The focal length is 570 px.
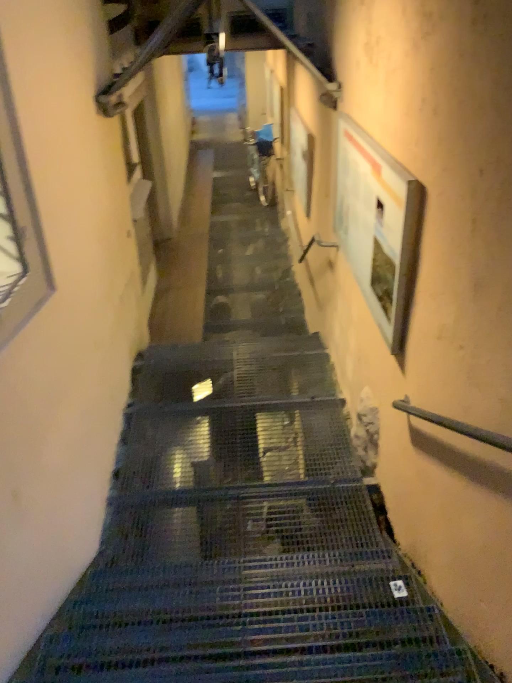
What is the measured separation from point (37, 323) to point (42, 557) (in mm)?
1100

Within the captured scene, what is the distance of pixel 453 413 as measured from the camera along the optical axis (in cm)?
227

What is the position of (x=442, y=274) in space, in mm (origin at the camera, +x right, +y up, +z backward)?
(761, 240, -2314)

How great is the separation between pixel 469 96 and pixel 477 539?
155 cm

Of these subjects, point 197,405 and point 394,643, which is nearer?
point 394,643

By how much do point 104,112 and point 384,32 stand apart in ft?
6.73

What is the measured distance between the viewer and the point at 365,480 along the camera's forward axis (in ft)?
12.1

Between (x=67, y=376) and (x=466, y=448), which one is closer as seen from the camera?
(x=466, y=448)

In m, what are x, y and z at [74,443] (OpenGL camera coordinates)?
(-1.01, -0.61, -3.20)

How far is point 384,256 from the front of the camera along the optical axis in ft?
10.2

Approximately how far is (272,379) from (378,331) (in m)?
1.56

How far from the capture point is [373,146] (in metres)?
3.26

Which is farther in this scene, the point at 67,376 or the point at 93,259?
the point at 93,259

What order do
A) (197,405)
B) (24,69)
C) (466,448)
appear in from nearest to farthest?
(466,448) < (24,69) < (197,405)

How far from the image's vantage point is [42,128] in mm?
2928

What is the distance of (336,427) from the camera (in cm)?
418

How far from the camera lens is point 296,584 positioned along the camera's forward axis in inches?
107

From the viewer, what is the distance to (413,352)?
2742 millimetres

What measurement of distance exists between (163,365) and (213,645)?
2.86 meters

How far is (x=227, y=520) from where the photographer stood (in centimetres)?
344

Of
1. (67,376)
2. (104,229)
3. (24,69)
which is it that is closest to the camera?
(24,69)

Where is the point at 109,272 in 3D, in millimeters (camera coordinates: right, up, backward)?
(-1086, 462, -4262)

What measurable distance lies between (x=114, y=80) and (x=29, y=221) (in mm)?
1780
